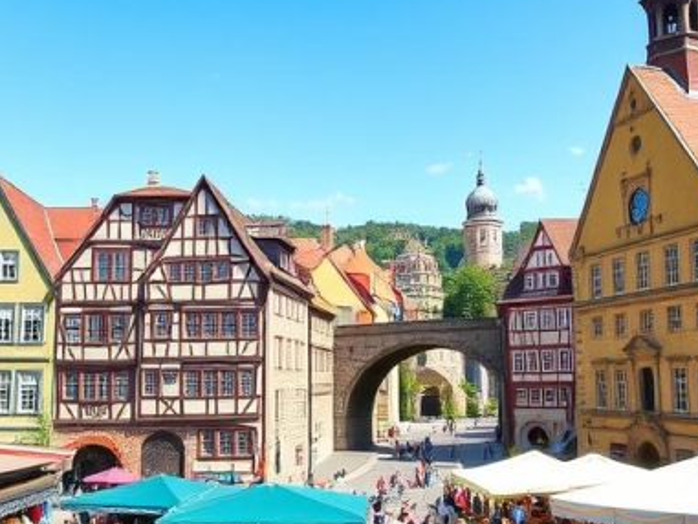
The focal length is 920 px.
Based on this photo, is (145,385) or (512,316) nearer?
(145,385)

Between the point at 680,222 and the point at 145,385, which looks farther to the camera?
the point at 145,385

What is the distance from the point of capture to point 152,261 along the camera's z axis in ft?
125

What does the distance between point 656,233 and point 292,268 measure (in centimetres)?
1906

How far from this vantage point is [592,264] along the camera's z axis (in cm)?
3797

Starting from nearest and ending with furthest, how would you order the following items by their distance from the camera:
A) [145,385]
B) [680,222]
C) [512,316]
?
[680,222] → [145,385] → [512,316]

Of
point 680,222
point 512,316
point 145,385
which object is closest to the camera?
point 680,222

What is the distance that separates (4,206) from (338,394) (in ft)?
82.7

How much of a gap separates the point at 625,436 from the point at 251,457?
582 inches

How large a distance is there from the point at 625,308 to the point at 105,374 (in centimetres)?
2102

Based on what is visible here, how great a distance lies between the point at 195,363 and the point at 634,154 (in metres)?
19.2

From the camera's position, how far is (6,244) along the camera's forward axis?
3782cm

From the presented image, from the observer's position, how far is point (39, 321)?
37646 mm

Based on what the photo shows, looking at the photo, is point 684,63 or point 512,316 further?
point 512,316

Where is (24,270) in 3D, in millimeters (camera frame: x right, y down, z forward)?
(-13148, 380, 37726)

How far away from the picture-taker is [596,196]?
123 ft

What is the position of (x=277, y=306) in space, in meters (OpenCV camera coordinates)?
(-3.06, 1.98, 39.77)

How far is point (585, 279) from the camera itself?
38602mm

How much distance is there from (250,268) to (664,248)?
638 inches

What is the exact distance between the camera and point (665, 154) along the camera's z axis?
108 feet

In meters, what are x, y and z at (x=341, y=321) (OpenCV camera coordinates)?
(-0.48, 4.27, 64.95)

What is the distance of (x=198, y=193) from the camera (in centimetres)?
3824

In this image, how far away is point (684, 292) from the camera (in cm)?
3172
